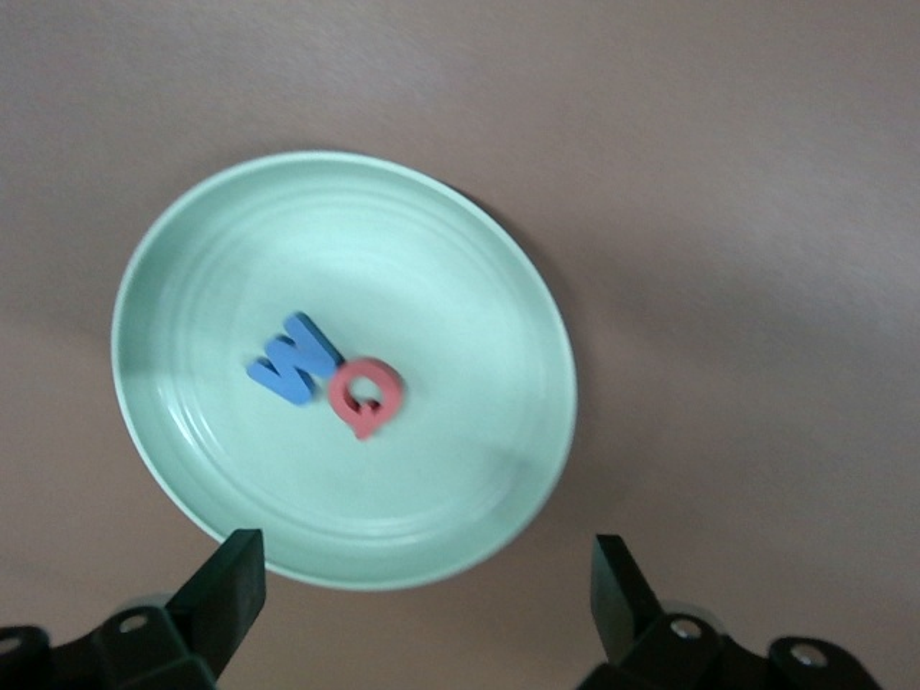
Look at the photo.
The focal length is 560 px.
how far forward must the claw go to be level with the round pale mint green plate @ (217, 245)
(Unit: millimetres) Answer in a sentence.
In the pointing direction, the distance still to close between the jaws and the round pale mint green plate @ (217, 245) is 83 mm.

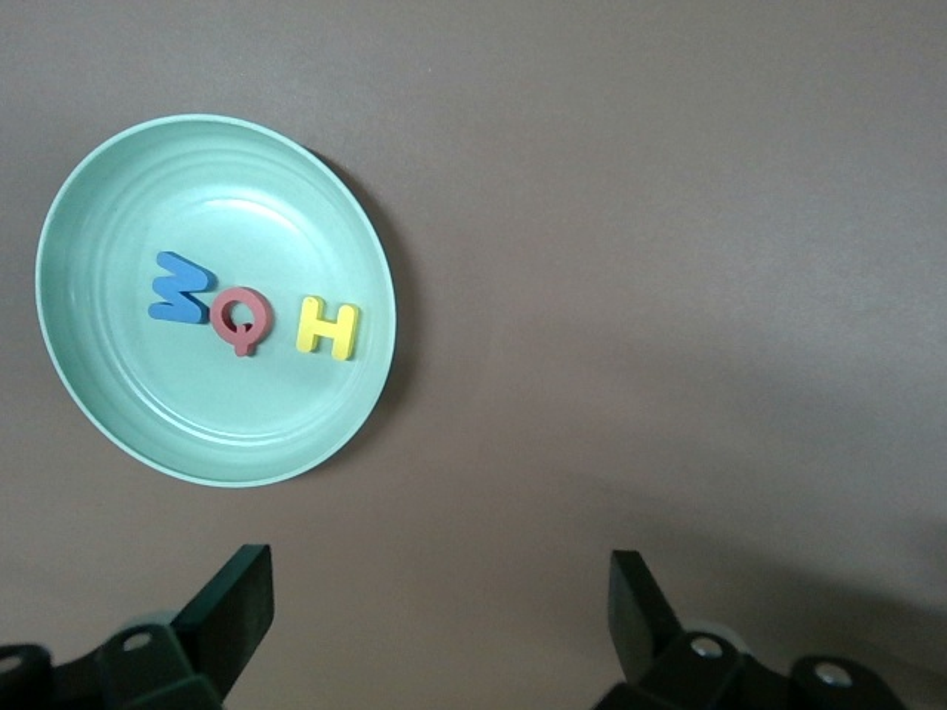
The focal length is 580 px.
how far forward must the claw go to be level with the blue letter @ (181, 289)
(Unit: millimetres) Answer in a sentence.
In the pointing direction, the distance still to close between the jaws and the blue letter @ (181, 289) is 163 mm.

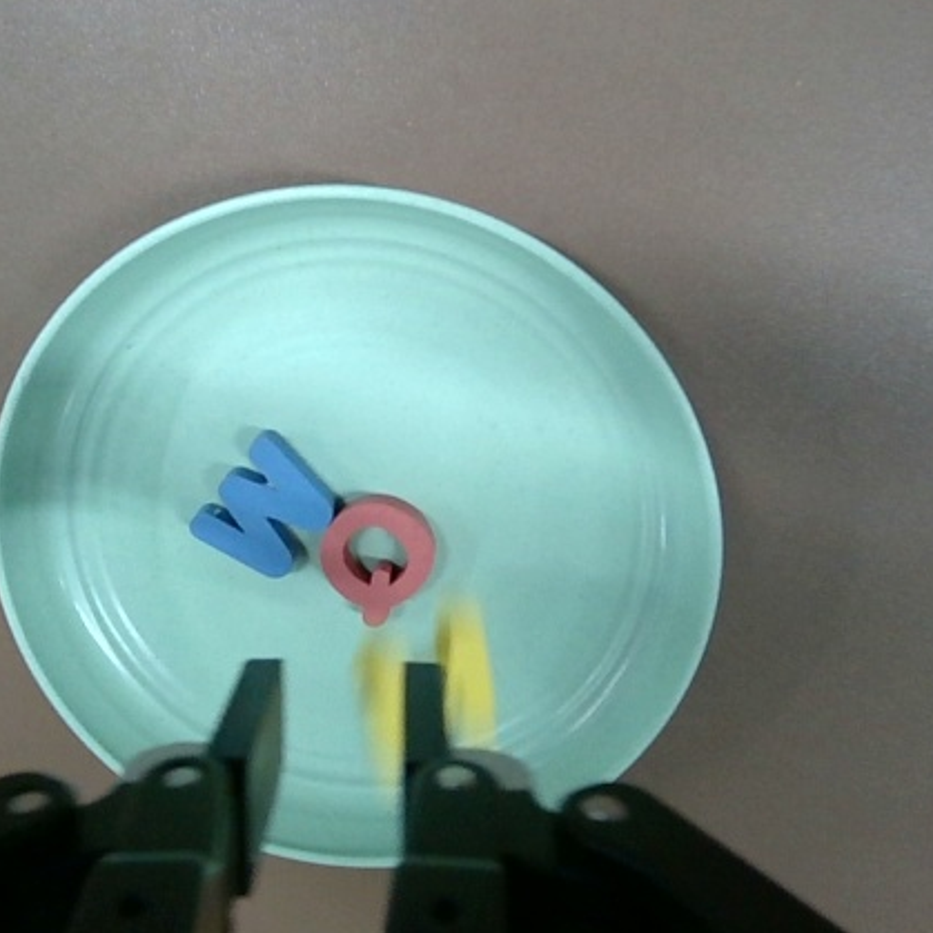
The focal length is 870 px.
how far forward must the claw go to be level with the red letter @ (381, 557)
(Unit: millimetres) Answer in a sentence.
In the pointing direction, the distance still to close between the jaws and the red letter @ (381, 557) is 94 mm.

